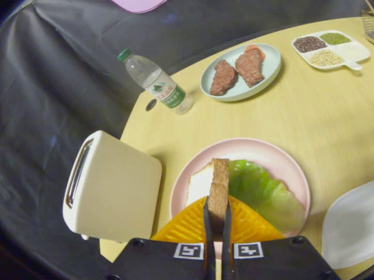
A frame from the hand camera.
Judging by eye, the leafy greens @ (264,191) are 6.8 in from the camera.
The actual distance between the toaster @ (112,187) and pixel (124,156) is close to 2.7 in.
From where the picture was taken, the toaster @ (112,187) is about 10.1 in away.
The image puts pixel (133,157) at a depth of 12.1 in.
